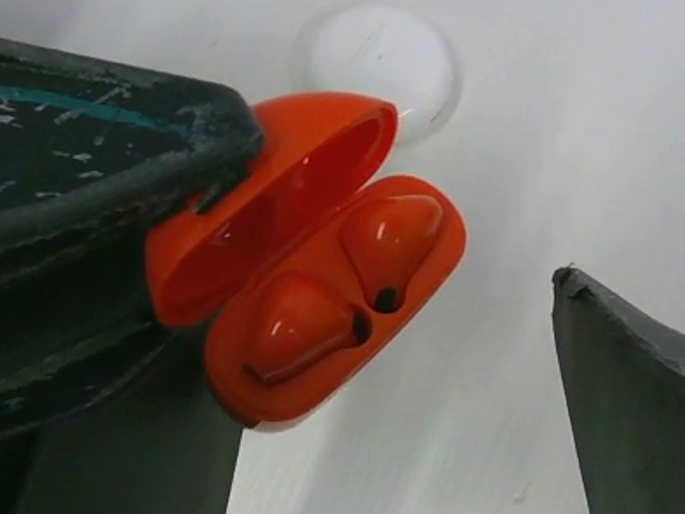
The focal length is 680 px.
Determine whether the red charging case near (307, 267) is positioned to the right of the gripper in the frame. nope
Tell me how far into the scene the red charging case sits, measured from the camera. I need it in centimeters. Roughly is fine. It's 10 cm away.
